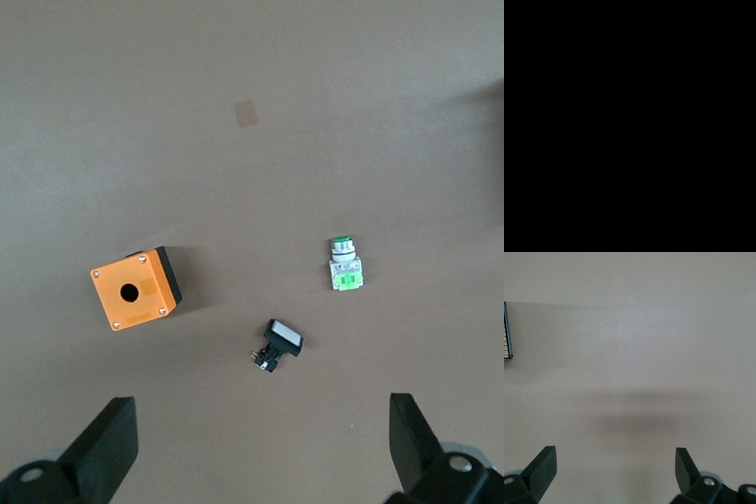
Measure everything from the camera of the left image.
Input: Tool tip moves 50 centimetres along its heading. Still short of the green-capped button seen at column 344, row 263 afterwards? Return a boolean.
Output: False
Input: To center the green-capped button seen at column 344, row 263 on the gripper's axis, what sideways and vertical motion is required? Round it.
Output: 7 centimetres to the right, 0 centimetres up
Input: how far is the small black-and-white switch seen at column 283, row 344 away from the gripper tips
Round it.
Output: 38 centimetres
